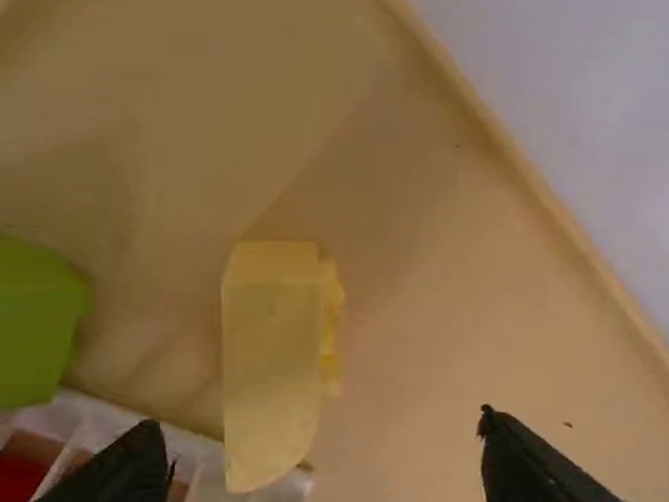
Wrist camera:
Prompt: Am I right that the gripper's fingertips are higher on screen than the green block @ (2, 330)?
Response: Nope.

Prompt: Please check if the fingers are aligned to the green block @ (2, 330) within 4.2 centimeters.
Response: Nope.

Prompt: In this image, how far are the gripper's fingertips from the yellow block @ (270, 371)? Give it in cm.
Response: 2.2 centimeters.

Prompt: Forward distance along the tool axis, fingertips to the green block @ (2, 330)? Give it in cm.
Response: 2.2 centimeters.

